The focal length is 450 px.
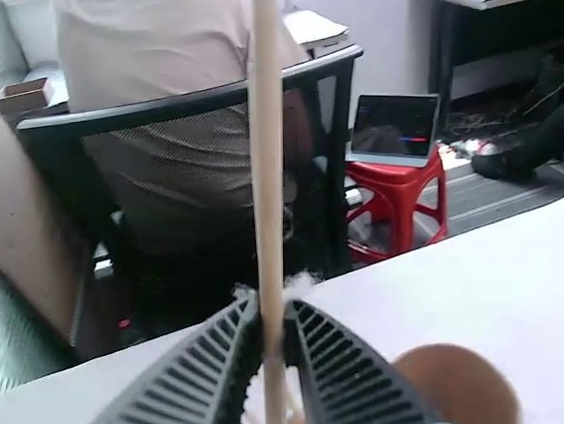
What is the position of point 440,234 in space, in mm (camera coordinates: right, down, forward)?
(554, 80, 1558)

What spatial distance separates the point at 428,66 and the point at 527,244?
200.4 centimetres

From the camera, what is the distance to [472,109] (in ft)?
8.41

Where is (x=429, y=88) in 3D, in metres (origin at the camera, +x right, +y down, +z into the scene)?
(0.792, -0.661, 2.407)

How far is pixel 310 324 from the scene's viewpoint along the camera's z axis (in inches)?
4.51

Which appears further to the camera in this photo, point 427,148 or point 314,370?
point 427,148

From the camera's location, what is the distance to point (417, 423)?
3.21 inches

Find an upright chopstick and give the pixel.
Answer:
(265,129)

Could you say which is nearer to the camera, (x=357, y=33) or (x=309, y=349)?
(x=309, y=349)

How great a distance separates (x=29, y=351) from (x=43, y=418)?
25.98 inches

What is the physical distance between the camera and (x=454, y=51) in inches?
87.51

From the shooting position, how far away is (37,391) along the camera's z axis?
514 mm

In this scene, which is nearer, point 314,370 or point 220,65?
point 314,370

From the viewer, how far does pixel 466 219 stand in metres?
1.81

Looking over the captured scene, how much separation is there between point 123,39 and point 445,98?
79.55 inches

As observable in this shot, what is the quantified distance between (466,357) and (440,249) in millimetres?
355

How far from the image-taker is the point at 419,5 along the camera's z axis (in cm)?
217.7

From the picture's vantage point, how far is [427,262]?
0.57m
